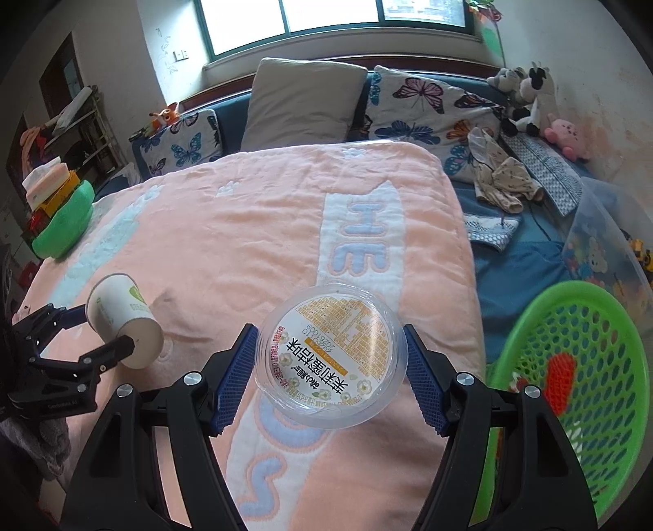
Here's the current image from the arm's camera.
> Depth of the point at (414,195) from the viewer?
29.2 centimetres
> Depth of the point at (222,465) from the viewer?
12.9 centimetres
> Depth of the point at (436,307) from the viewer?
19.0 centimetres
